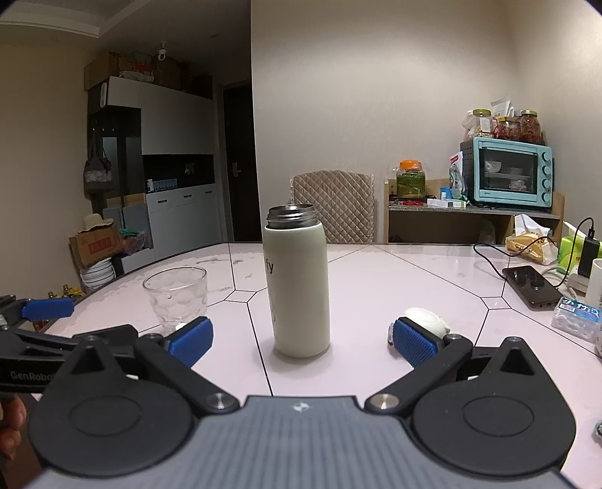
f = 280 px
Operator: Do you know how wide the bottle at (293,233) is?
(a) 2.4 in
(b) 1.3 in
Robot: (a)
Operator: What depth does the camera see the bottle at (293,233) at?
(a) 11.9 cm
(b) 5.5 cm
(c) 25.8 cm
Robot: (c)
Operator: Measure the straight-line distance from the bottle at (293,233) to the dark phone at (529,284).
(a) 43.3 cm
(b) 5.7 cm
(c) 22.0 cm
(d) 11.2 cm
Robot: (a)
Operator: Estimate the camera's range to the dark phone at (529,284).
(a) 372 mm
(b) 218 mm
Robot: (a)
